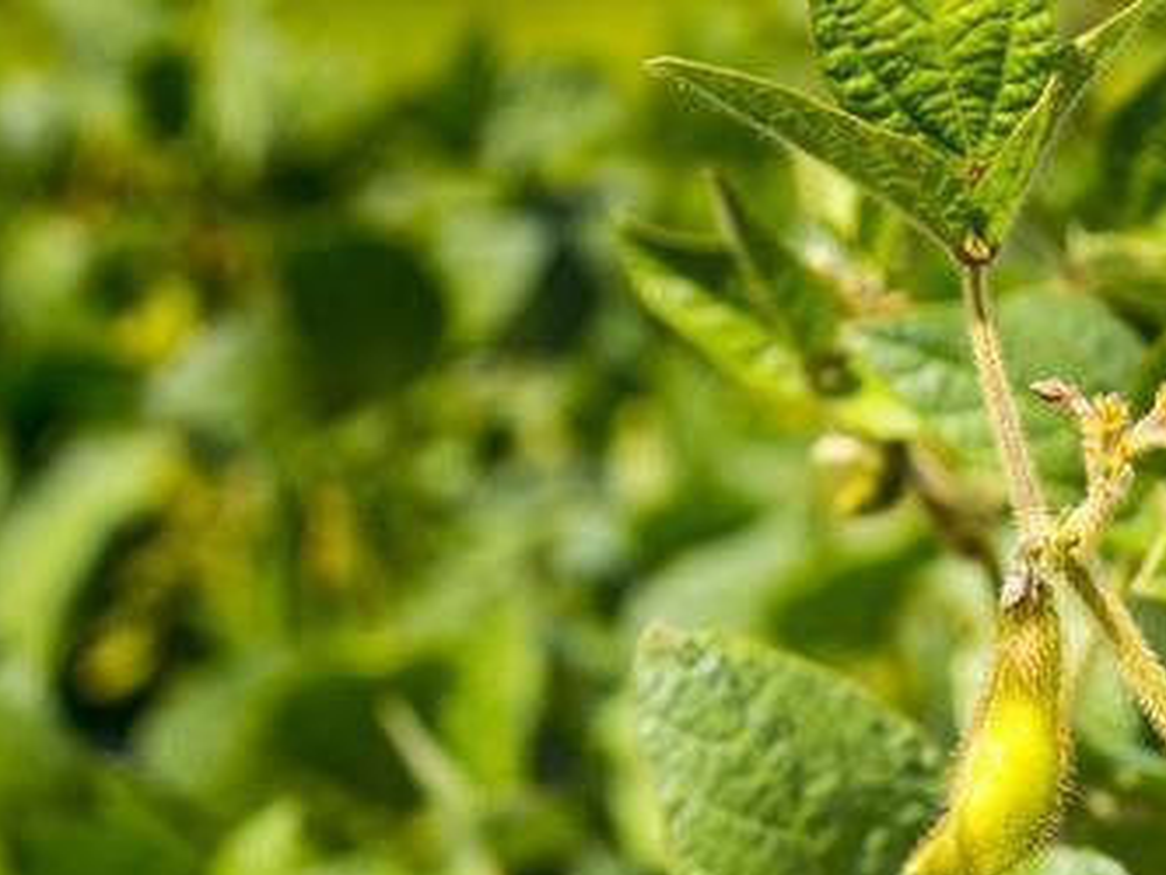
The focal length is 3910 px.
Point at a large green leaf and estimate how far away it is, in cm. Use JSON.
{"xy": [842, 145], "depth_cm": 49.6}
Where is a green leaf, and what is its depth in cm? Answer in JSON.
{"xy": [793, 824], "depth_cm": 59.8}
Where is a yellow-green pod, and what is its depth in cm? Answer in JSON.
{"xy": [1003, 761], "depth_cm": 48.7}
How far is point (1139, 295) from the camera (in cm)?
62.9
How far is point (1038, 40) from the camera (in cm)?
49.3
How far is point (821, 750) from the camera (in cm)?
60.1
